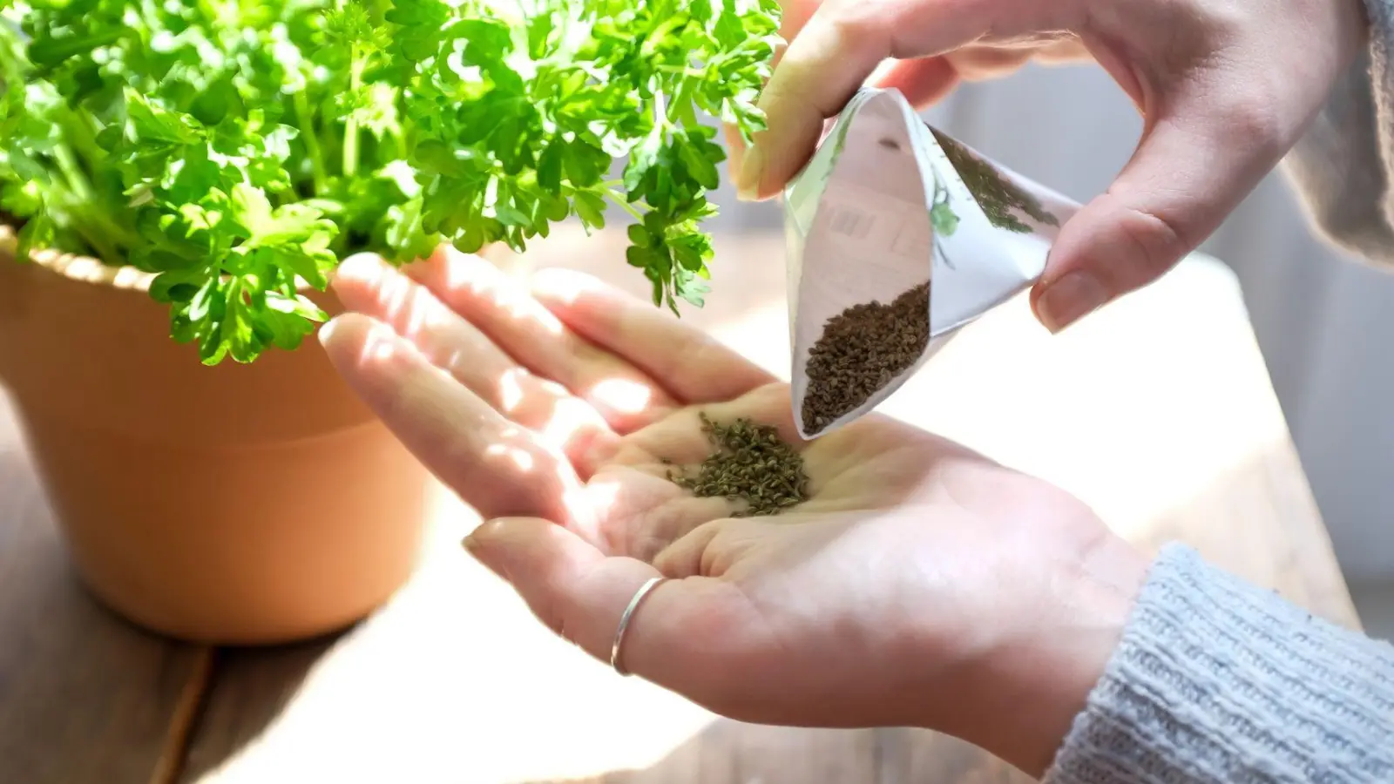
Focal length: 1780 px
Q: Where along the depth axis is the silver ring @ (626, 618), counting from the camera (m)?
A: 0.343
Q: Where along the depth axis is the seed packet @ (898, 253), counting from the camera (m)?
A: 0.392
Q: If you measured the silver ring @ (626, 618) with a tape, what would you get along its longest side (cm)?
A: 1.9
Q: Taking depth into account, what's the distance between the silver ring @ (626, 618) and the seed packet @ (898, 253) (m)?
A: 0.106
